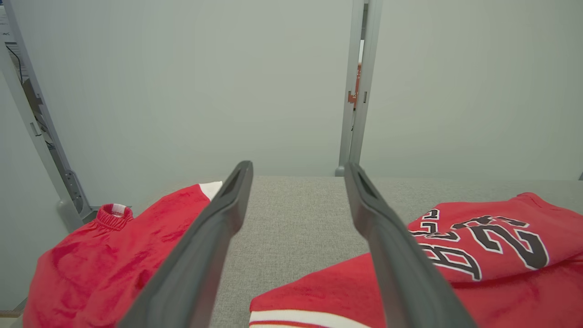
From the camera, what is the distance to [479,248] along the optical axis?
0.673 ft

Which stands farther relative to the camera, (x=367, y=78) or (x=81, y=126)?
(x=81, y=126)

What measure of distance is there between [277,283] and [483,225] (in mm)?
234

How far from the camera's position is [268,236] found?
0.990 feet

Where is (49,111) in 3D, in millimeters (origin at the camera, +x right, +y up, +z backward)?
(-794, 150, -695)

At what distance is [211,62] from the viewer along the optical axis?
0.647 m

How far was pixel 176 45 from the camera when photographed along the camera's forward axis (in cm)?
62.6

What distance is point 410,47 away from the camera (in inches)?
24.69

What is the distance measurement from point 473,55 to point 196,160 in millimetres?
930

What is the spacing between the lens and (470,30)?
60.6 cm

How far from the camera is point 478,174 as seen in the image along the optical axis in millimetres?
784

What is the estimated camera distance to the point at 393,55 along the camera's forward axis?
63.7 cm

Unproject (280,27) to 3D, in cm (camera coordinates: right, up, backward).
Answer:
(-2.8, 36.0, -61.2)

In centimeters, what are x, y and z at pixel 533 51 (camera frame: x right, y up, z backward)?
(72.8, 31.6, -62.1)

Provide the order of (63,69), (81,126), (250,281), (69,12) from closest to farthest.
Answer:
(250,281) → (69,12) → (63,69) → (81,126)

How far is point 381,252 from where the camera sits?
6.7 centimetres

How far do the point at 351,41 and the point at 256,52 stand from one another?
0.273 metres

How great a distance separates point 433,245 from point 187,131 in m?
0.727

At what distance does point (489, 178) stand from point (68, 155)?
1.526 meters

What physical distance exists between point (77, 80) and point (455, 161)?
4.158ft

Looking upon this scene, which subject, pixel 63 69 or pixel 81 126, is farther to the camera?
pixel 81 126

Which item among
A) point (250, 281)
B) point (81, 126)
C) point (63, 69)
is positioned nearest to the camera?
point (250, 281)

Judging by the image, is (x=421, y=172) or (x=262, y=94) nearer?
(x=262, y=94)
